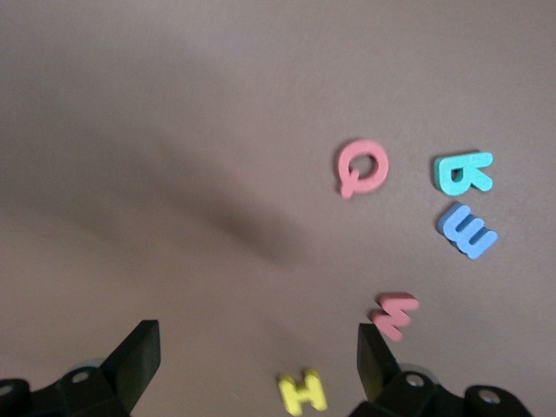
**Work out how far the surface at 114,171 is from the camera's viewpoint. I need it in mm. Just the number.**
220

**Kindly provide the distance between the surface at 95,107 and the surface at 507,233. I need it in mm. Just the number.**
287

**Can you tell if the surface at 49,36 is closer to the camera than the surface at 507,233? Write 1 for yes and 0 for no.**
1

